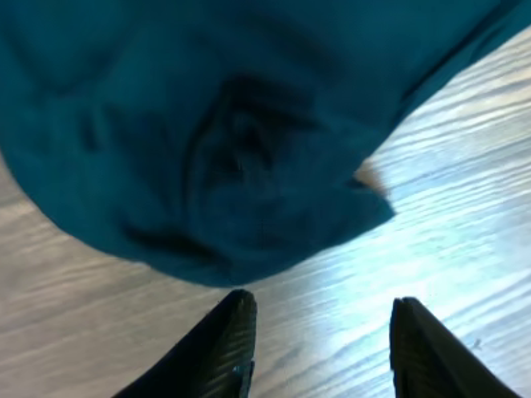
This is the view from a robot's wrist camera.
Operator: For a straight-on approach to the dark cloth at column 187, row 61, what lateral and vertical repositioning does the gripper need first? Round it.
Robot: 7 centimeters left / 2 centimeters up
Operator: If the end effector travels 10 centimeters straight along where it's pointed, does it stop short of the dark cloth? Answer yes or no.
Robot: yes
